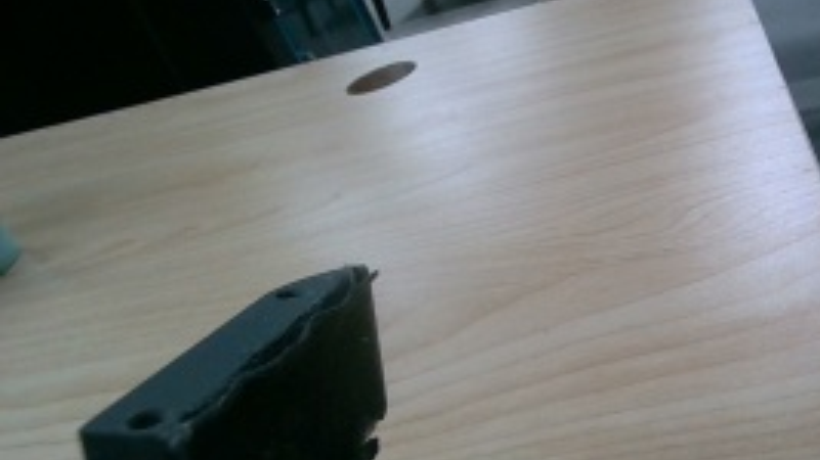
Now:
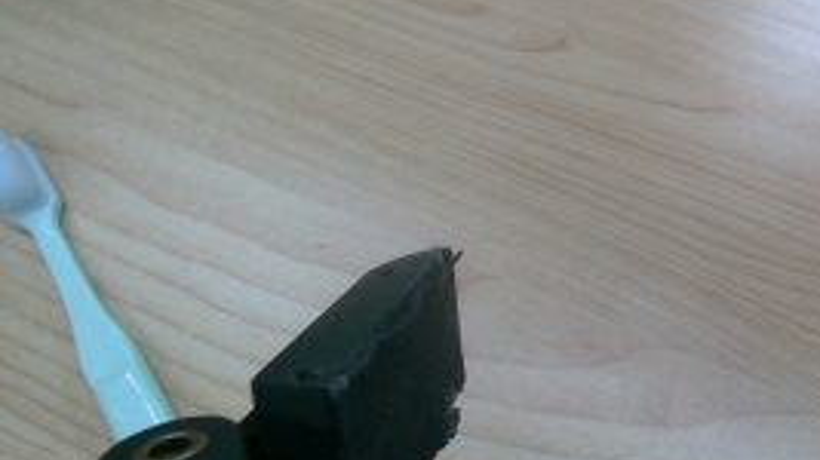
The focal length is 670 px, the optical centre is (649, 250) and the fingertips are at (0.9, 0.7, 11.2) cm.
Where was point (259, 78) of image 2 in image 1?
[113, 311]
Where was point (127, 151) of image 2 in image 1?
[10, 391]
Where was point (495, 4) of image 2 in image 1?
[289, 201]
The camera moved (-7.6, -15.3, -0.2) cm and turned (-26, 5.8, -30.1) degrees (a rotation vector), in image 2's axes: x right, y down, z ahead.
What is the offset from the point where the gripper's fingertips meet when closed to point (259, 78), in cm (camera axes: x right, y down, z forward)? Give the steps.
Same point in image 1: (113, 311)
Lens distortion: small
Without the rotation = (113, 311) rotated by (26, -5.8, 30.1) degrees = (24, -399)
Shift in y = -399 - 78 = -477 px
Pixels from centre = -399 - 250 = -649 px
Depth = (focal length * move down - pixels from centre * move ahead) / shift = (670 * (-15.3) - (-649) * (-0.2)) / (-477) = (-10251 - 129.8) / (-477) = -10380.8 / (-477) = 21.8 cm
Right of the camera ~ -12.8 cm
Down from the camera ~ -5.7 cm
From the fingertips = (right, down, depth) - fingertips = (-12.8, -5.7, 21.8) - (0.9, 0.7, 11.2) = (-13.7, -6.4, 10.6) cm
Between the fingers? no
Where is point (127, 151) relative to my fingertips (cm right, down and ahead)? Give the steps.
Same point in image 1: (10, 391)
Lens distortion: small
Without the rotation = (10, 391) rotated by (26, -5.8, 30.1) degrees = (-130, -369)
Shift in y = -369 - 151 = -520 px
Pixels from centre = -369 - 250 = -619 px
Depth = (focal length * move down - pixels from centre * move ahead) / shift = (670 * (-15.3) - (-619) * (-0.2)) / (-520) = (-10251 - 123.8) / (-520) = -10374.8 / (-520) = 20.0 cm
Right of the camera ~ -15.8 cm
Down from the camera ~ -3.0 cm
From the fingertips = (right, down, depth) - fingertips = (-15.8, -3.0, 20.0) - (0.9, 0.7, 11.2) = (-16.7, -3.7, 8.8) cm
Between the fingers? no
